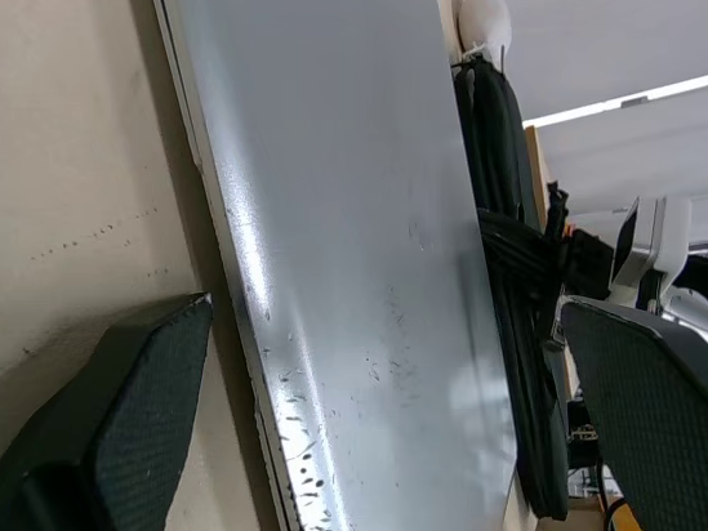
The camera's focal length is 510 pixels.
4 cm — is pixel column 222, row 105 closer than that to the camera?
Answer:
no
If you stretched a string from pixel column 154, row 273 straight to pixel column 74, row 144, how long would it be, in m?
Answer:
roughly 0.025 m
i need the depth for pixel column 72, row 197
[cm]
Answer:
roughly 7.8 cm
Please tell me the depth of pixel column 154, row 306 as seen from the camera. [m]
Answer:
roughly 0.087 m
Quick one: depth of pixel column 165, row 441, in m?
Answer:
roughly 0.075 m
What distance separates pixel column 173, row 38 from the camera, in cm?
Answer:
roughly 9.4 cm
